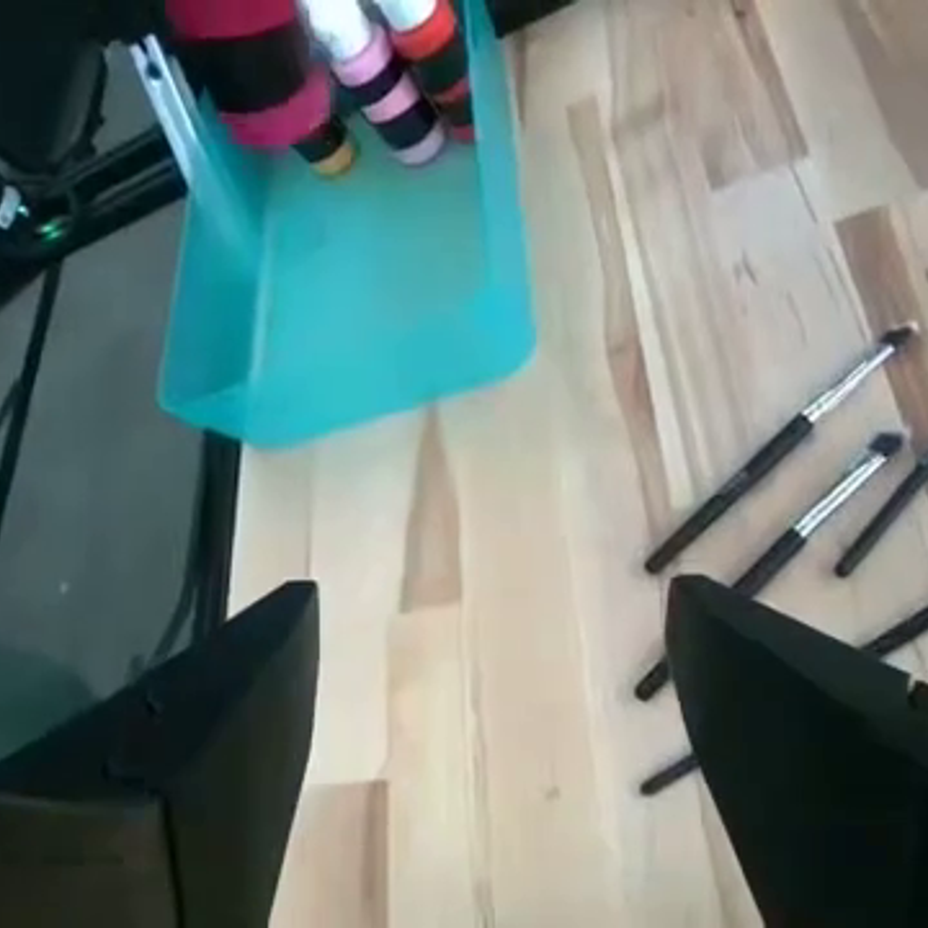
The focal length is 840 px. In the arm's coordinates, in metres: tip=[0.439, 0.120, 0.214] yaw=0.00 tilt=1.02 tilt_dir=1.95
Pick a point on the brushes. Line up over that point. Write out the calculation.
Brushes: pixel (833, 498)
Where the gripper would land: (815, 825)
Offset right in the image ≈ 0.032 m
Offset up in the image ≈ 0.106 m
Image right, in the arm's axes = (cos(yaw), sin(yaw)) = (cos(0.00), sin(0.00)) = (1.000, 0.000)
Image up, in the arm's axes = (-sin(yaw), cos(yaw)) = (0.000, 1.000)
Move = offset right × image right + offset up × image up = 0.032 × (1.000, 0.000) + 0.106 × (0.000, 1.000) = (0.032, 0.106) m
Goal = tip + move = (0.439, 0.120) + (0.032, 0.106) = (0.471, 0.226) m
Length of the move = √(0.032² + 0.106²) = 0.111 m
Lined up before the move (within 0.02 m)? 0.111 ≥ 0.02, so no
